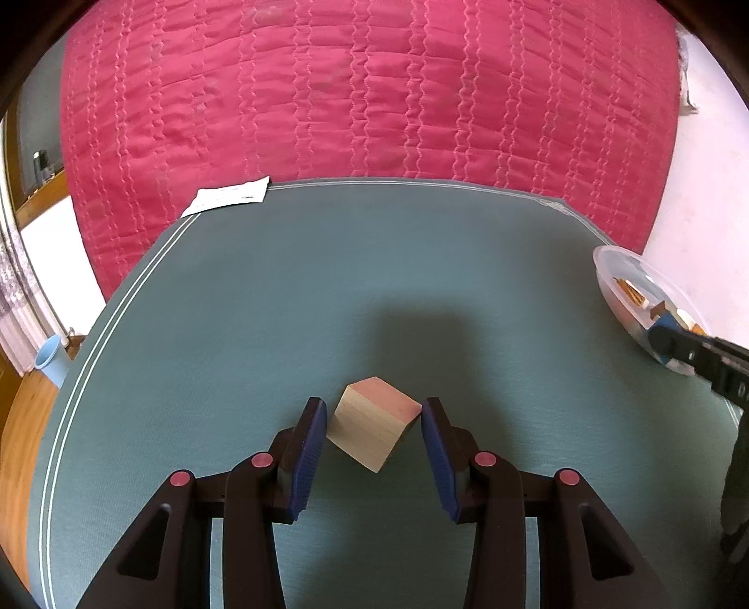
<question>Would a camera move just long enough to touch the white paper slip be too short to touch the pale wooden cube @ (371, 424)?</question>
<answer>No.</answer>
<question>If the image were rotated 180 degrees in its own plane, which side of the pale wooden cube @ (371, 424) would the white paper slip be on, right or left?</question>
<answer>Right.</answer>
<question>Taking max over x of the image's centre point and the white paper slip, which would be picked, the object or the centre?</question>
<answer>The centre.</answer>
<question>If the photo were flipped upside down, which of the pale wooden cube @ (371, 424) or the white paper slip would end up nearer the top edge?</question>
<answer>The pale wooden cube.</answer>
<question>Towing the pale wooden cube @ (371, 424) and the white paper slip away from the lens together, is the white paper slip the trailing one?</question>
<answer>No.</answer>
